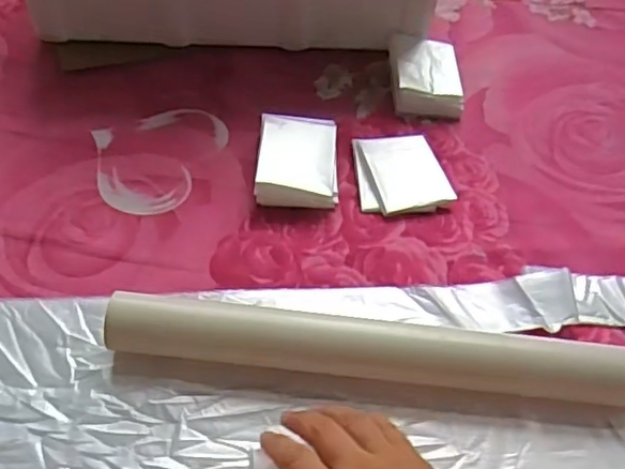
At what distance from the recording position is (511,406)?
0.419m

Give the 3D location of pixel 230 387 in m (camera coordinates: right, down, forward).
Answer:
(-0.055, 0.102, 0.417)

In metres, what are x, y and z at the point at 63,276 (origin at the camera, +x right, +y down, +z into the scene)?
(-0.184, 0.031, 0.463)

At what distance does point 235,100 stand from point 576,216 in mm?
319

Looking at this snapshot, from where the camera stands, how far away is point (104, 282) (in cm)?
46.2

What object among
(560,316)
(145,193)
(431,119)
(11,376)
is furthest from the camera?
(431,119)

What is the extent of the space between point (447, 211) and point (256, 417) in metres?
0.232

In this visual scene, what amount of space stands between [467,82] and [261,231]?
281 millimetres

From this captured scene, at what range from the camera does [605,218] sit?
0.527 m

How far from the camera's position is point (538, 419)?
0.416 m

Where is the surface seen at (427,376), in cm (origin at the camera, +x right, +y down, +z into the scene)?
(7.6, 9.3, 41.2)

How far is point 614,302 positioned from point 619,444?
4.41 inches

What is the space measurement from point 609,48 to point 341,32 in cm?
28.5

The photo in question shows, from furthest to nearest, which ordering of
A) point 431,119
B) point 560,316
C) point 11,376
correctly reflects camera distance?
point 431,119, point 560,316, point 11,376

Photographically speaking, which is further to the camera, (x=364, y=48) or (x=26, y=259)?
(x=364, y=48)

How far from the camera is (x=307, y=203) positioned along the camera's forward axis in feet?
1.655

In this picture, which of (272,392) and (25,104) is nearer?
(272,392)

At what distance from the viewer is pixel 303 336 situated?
42.0 centimetres

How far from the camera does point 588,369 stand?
40.6 centimetres

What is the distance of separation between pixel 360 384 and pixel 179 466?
0.409ft

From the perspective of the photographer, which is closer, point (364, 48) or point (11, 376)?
point (11, 376)

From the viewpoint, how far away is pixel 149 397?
40.7 cm

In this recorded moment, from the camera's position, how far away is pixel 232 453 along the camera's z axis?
391 millimetres
